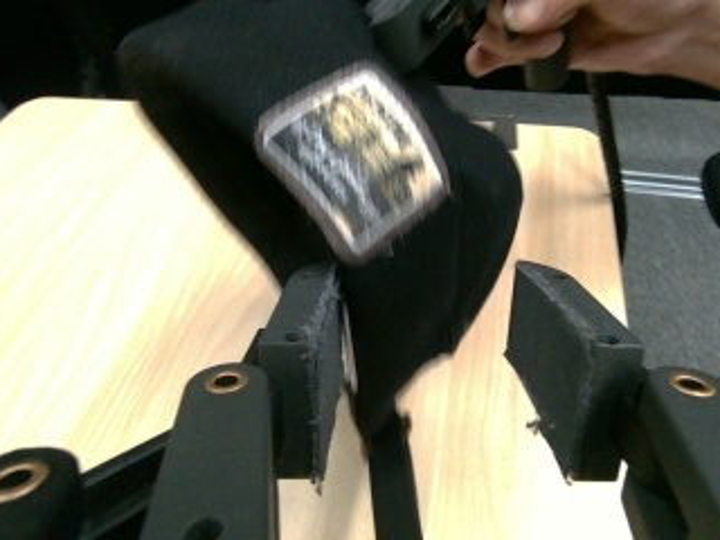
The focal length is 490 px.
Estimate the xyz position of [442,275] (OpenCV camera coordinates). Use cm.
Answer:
(2.4, 0.2, 14.3)

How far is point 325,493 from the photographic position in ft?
0.837

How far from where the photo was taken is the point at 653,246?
3.904 ft

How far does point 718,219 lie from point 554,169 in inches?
4.92

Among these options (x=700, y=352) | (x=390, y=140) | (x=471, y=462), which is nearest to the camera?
(x=390, y=140)

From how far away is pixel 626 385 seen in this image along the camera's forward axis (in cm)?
7.2

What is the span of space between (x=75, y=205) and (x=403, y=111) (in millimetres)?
382

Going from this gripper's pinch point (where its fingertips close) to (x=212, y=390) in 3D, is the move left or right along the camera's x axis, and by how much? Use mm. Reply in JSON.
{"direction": "left", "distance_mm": 35}

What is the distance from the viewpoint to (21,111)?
1.736 feet

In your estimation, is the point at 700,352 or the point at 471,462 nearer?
the point at 471,462

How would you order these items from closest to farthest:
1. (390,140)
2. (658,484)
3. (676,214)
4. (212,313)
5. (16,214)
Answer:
(658,484), (390,140), (212,313), (16,214), (676,214)

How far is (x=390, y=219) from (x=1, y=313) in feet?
1.128

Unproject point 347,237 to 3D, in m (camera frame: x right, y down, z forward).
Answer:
(-0.003, -0.008, 0.122)

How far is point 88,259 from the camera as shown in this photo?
378mm

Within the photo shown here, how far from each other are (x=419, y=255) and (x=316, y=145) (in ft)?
0.134

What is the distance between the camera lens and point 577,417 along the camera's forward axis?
0.248ft

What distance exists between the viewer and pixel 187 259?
0.369 metres

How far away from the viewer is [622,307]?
0.309 metres

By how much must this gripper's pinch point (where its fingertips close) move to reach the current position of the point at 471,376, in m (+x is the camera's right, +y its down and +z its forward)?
(0.051, 0.056, 0.176)

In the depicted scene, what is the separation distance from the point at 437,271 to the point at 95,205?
37.1 centimetres

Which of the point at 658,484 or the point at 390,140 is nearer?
the point at 658,484

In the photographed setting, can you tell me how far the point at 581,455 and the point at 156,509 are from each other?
0.063m

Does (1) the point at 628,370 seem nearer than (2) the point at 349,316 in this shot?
Yes

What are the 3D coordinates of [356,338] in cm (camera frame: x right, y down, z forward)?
(-0.1, 1.9, 13.7)

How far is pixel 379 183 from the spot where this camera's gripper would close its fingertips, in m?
0.034

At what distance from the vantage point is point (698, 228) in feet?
3.975

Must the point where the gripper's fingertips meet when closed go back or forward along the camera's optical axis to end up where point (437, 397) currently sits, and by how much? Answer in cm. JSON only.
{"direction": "forward", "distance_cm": 17.0}
